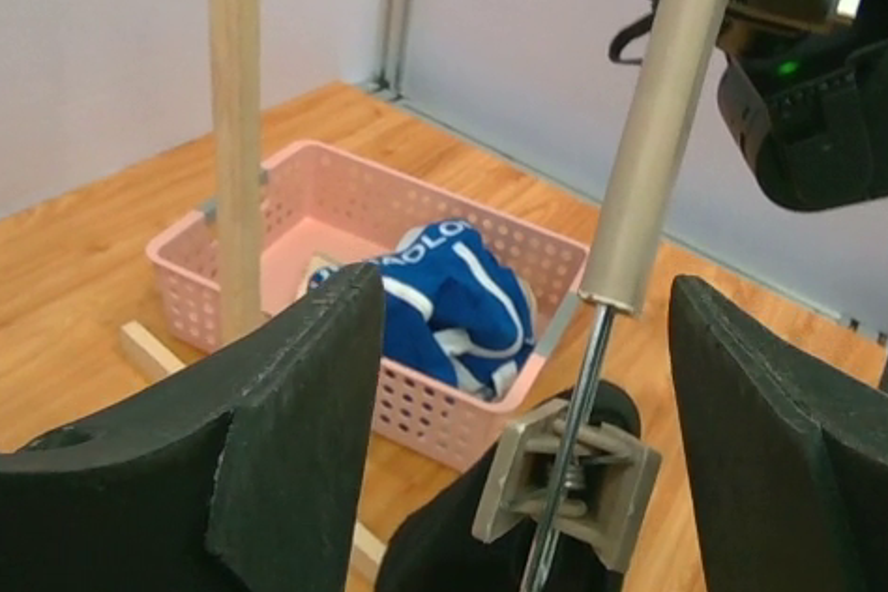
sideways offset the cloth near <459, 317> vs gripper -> 51 mm left
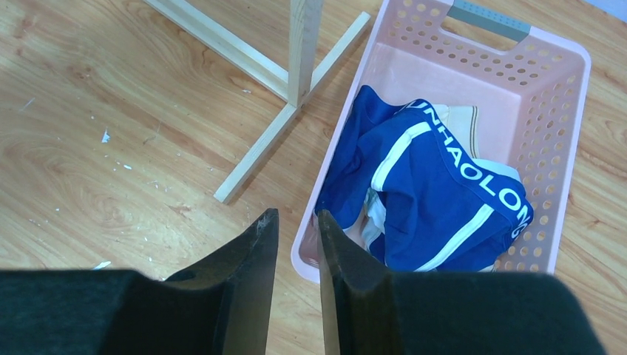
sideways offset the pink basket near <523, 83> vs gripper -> 249 mm right
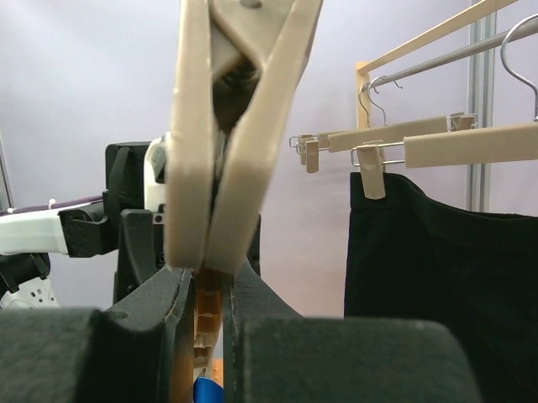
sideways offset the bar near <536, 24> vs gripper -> 251 mm right
